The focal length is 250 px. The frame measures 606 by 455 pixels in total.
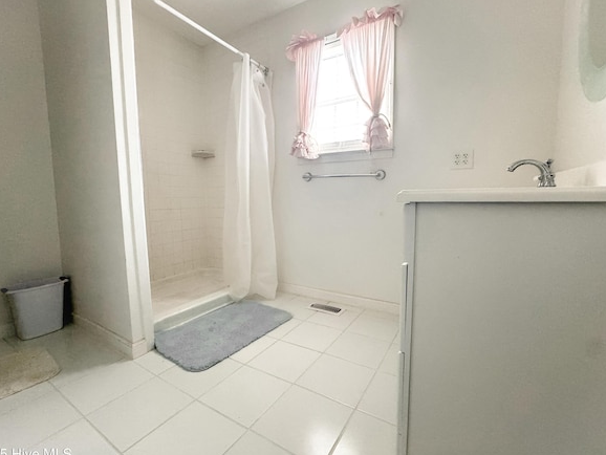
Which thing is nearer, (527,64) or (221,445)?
(221,445)

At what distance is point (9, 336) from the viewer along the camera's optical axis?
151cm

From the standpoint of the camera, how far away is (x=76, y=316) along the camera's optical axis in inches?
65.4

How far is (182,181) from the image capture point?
2.53 meters

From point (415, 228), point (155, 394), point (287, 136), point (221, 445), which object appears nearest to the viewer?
point (415, 228)

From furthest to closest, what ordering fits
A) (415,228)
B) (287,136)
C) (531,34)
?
1. (287,136)
2. (531,34)
3. (415,228)

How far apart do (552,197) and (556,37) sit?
139 cm

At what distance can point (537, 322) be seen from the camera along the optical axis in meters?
0.53

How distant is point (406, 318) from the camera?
66cm

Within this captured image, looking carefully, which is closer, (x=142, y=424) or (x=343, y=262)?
(x=142, y=424)

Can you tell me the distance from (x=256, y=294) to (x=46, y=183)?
166 cm

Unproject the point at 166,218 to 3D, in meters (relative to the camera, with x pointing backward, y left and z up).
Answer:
(-2.40, 1.33, 0.09)

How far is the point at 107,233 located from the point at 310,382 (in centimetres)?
131

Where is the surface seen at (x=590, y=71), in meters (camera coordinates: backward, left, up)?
(-0.97, -1.11, 0.60)

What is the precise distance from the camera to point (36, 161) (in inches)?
63.0

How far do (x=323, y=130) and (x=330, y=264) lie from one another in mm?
1060

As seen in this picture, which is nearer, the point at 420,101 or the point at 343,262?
the point at 420,101

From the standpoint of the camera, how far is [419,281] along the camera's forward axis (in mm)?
644

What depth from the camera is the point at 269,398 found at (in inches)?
40.9

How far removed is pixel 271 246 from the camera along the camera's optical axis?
6.81ft

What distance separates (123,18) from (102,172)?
757mm

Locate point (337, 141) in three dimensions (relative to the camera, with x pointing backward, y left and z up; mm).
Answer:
(-1899, -258, 661)

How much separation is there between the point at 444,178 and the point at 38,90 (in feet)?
8.77
